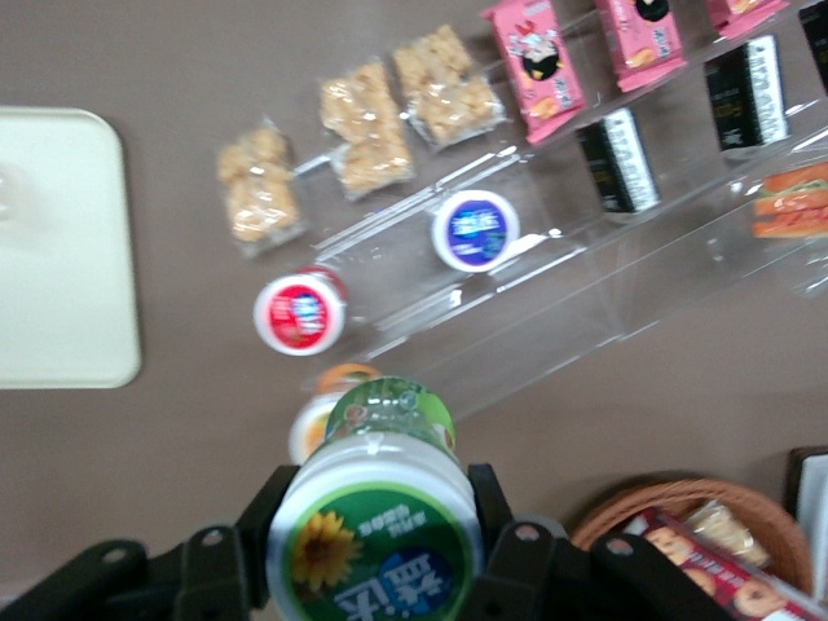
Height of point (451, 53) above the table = 3.2 centimetres
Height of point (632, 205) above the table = 13.8 centimetres
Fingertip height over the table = 36.0 centimetres
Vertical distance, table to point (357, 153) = 4.2 centimetres
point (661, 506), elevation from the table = 2.0 centimetres
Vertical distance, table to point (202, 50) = 0.0 centimetres
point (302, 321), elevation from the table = 16.9 centimetres
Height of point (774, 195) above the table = 16.4 centimetres
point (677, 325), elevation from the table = 0.0 centimetres
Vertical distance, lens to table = 50.4 centimetres
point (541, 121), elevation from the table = 5.8 centimetres
